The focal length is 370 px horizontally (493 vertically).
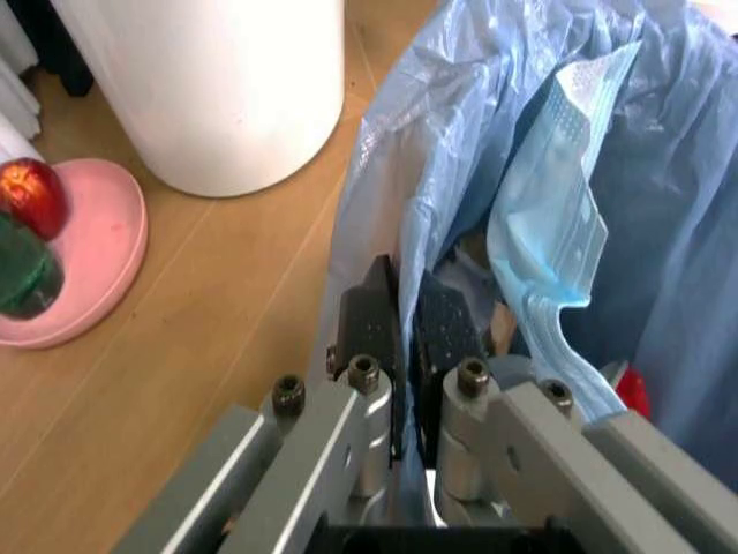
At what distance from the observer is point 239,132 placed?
0.437 metres

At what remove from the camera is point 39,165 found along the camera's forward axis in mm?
448

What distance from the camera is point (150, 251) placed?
0.469m

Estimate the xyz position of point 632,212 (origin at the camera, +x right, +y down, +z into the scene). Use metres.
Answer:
(0.142, -0.026, 0.199)

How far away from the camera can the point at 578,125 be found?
160 millimetres

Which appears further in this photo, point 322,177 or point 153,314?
point 322,177

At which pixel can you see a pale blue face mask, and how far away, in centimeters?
[551, 248], 16.8 centimeters

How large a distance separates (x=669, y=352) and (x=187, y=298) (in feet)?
1.483

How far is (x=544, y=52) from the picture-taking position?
0.497 feet

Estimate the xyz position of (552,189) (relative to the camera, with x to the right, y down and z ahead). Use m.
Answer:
(0.084, -0.030, 0.168)

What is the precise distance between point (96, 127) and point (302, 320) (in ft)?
1.333

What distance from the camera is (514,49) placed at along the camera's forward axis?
14.3 centimetres

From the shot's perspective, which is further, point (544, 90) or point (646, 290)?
point (646, 290)

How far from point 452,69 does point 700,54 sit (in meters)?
0.113

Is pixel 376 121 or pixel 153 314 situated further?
pixel 153 314

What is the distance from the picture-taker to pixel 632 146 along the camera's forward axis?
0.604 ft

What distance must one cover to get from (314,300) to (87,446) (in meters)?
0.261

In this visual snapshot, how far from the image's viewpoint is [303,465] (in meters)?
0.069
